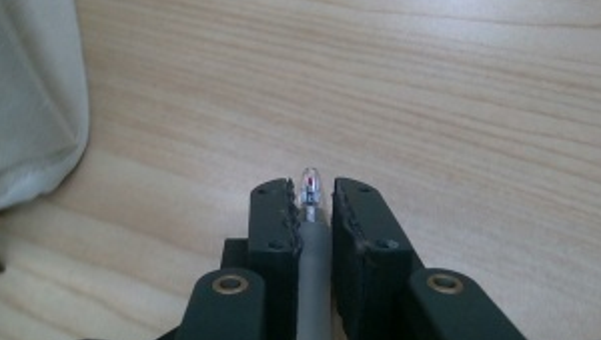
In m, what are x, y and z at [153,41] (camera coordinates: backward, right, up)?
(-0.142, -0.048, 0.042)

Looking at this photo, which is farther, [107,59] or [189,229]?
[107,59]

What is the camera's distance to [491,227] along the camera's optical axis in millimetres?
116

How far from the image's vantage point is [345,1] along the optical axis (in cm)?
14.9

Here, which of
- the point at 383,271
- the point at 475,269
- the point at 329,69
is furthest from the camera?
the point at 329,69

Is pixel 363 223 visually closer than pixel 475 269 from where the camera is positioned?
Yes

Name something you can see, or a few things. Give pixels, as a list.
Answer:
- clear pen (311, 249)

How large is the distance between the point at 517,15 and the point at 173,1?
0.11 m

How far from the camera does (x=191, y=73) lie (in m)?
0.14

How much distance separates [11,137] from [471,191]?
0.12 metres

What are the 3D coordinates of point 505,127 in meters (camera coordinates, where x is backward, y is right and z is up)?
(-0.129, 0.059, 0.012)

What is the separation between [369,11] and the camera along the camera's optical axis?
0.15 metres

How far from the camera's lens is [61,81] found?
0.323ft

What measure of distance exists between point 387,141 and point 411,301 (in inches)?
2.54

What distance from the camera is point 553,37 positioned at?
5.62 inches

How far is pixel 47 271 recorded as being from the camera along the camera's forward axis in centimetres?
11.0

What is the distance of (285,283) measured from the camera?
7.5 centimetres

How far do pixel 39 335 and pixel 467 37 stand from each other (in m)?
0.15
